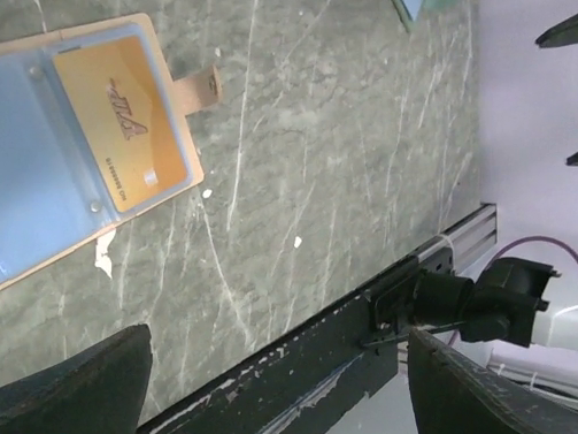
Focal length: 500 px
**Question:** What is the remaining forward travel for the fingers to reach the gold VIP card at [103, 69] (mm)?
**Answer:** That'd be 174mm.

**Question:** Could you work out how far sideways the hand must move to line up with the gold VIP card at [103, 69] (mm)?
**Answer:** About 100mm to the left.

